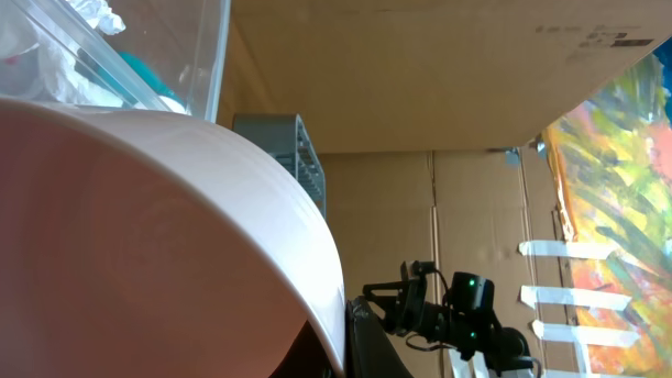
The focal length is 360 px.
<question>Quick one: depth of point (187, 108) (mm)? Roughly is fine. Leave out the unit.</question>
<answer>223</answer>
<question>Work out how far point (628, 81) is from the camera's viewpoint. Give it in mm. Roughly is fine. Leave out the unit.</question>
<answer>1137</answer>
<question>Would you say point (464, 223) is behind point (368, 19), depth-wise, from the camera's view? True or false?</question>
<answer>True</answer>
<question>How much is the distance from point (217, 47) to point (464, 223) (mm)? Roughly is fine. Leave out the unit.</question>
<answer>1038</answer>
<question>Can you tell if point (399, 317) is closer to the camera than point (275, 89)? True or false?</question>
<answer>True</answer>
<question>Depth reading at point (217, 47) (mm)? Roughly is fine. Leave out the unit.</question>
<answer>234</answer>
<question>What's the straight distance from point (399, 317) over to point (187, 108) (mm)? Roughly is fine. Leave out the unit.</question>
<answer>481</answer>
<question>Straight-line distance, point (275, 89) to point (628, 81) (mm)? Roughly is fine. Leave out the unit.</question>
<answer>1155</answer>
